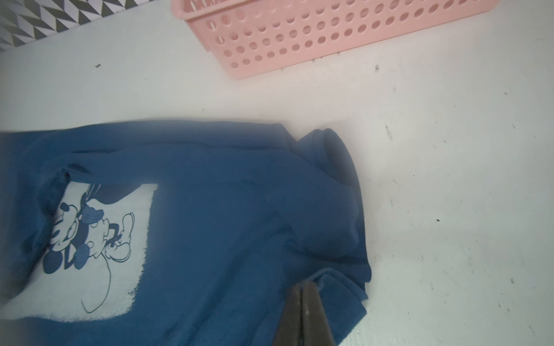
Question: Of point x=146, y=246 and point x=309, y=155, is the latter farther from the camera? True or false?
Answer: false

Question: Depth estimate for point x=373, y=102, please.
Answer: Around 20.9 cm.

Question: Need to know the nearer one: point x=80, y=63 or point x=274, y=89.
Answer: Should be point x=274, y=89.

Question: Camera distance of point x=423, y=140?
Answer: I'd estimate 18.8 cm.

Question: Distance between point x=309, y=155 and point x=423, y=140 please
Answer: Approximately 11.4 cm.

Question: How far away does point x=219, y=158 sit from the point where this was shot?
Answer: Maybe 20.0 cm.

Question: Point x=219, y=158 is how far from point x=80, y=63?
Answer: Best guess: 33.4 cm.

